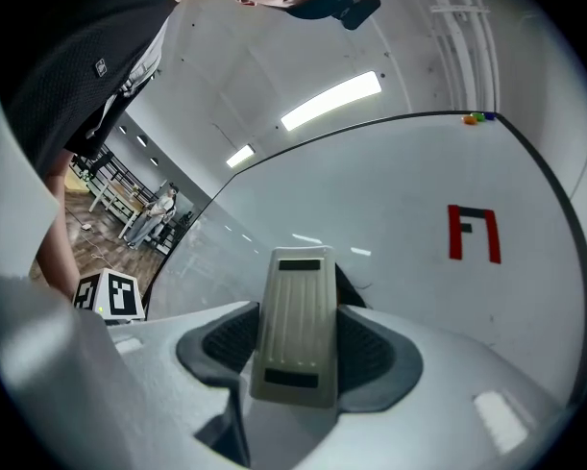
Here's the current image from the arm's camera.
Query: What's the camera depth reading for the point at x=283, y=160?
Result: 46.7 cm or so.
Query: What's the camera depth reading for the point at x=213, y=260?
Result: 31.0 cm or so.
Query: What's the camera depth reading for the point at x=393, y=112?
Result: 134.8 cm or so.
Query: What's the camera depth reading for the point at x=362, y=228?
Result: 14.3 cm or so.
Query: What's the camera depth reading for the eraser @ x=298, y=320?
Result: 8.5 cm or so.
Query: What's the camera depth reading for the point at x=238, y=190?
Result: 57.6 cm or so.
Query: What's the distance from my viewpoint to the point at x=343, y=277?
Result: Close to 11.7 cm.
